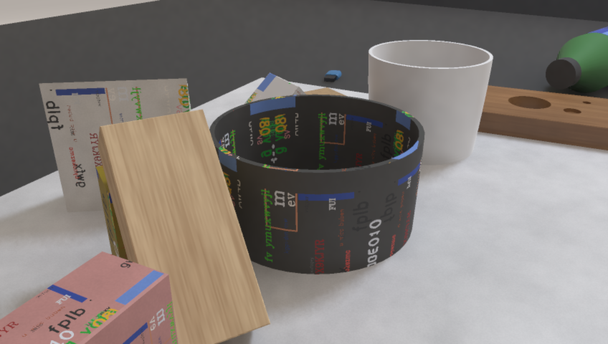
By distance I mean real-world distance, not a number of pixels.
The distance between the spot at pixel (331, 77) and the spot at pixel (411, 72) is 0.243 meters.
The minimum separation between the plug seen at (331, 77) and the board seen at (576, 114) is 0.164 meters.
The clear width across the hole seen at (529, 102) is 0.037 meters.
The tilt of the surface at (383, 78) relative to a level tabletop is 88 deg.
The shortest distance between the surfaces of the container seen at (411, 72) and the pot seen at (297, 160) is 0.042 meters.
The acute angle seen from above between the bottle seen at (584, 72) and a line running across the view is 42 deg.
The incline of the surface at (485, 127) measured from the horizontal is 90 deg.
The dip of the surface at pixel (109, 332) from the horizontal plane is 90 deg.
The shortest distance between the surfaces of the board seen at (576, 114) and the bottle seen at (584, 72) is 0.023 meters.
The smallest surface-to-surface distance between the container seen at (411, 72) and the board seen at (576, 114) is 0.013 meters.
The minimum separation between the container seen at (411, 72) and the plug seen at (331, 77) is 0.148 meters.
